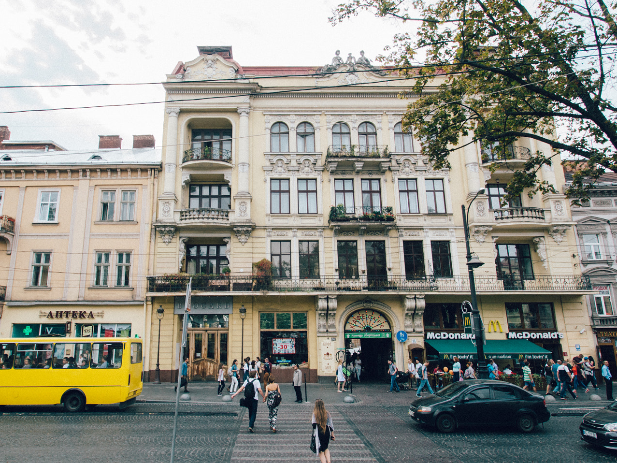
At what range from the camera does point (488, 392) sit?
1352 cm

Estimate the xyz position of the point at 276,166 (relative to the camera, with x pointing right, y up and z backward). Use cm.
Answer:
(-215, 416, -2767)

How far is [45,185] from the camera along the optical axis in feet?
86.9

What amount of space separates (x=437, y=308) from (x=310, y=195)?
33.6 ft

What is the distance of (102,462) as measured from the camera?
9241mm

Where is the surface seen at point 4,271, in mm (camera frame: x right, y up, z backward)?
(-18547, -2445, -25059)

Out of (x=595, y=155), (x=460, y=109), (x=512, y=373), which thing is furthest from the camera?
(x=512, y=373)

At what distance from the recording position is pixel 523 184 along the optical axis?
13.3 m

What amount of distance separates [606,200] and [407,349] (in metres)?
17.0

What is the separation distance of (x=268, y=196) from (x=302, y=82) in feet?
27.4

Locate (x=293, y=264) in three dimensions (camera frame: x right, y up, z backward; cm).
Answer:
(-98, -196, -2625)

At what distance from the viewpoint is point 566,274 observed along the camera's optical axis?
90.8 ft

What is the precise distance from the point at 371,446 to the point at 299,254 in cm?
1578

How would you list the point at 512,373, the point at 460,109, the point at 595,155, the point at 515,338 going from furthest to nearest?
the point at 515,338
the point at 512,373
the point at 460,109
the point at 595,155

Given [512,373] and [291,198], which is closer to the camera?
[512,373]

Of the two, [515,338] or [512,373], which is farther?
[515,338]

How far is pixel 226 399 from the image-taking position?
1888 cm

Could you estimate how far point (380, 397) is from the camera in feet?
67.0

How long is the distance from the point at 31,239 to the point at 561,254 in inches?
1286

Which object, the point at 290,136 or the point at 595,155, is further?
the point at 290,136

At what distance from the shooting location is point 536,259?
2831 cm

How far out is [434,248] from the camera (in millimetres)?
27511

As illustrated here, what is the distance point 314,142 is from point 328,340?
12541 millimetres
